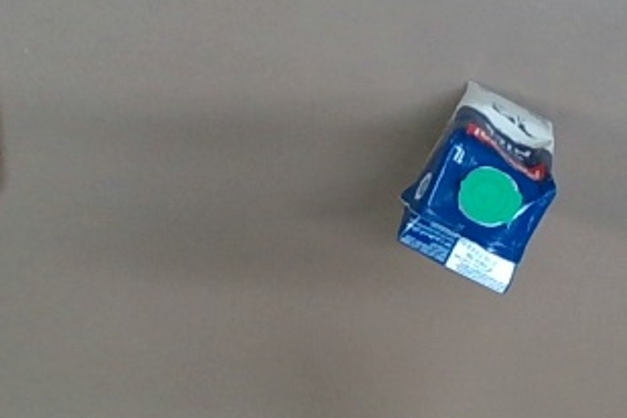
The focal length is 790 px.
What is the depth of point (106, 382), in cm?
72.4
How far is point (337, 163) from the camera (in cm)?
65.4
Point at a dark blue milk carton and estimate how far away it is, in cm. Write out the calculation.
Location: (481, 195)
Edge pixels: (431, 159), (541, 217)
Apparent size = √((541 - 431)² + (217 - 159)²) = 124 px
Real size ≈ 7.1 cm
Depth = focal length × real size / apparent size = 790 × 7.1 / 124 = 45.2 cm
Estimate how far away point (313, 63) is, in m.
0.633
